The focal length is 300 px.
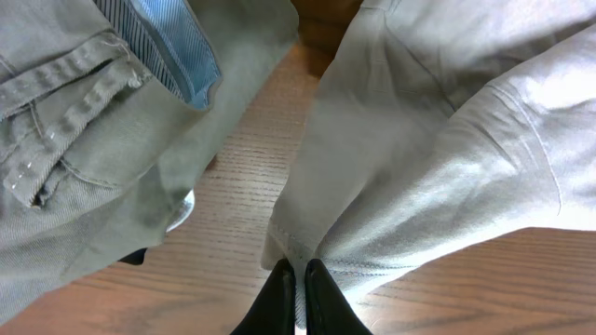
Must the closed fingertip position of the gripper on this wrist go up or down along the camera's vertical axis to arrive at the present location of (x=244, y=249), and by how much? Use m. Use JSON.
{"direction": "down", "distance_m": 0.030}

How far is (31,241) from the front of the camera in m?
0.100

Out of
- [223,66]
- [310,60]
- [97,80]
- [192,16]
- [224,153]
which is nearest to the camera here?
[97,80]

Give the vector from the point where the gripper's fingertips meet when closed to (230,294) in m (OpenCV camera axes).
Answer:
(-0.057, 0.071, 0.153)

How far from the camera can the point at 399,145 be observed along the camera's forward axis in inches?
7.83

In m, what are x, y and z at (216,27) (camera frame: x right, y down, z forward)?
(-0.041, -0.068, 0.146)

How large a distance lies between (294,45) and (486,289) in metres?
0.237

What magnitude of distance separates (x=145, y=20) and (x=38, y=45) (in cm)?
3.5

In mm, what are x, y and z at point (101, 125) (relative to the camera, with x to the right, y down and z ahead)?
(-55, -12, 82)

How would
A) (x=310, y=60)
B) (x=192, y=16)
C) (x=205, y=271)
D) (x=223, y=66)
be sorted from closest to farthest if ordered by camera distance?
(x=192, y=16) < (x=223, y=66) < (x=310, y=60) < (x=205, y=271)

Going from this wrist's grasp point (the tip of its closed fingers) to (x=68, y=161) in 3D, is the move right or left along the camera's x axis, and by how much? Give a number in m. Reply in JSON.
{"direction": "left", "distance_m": 0.063}

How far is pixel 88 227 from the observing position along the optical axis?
0.113 meters

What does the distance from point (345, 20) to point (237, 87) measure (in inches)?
3.18

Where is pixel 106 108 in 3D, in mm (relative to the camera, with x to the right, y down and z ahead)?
(-53, -16, 82)

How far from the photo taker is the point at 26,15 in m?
0.093

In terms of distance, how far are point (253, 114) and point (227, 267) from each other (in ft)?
0.407

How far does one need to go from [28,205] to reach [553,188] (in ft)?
0.897

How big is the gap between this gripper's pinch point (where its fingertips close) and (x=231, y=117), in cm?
10.0

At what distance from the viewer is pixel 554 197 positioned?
204 millimetres

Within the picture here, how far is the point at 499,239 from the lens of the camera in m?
0.225

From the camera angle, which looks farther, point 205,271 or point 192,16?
point 205,271

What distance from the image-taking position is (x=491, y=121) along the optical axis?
7.57 inches

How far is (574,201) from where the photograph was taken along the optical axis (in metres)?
0.205

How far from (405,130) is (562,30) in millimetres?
105

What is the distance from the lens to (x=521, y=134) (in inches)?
7.60

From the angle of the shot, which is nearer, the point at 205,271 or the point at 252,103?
the point at 252,103
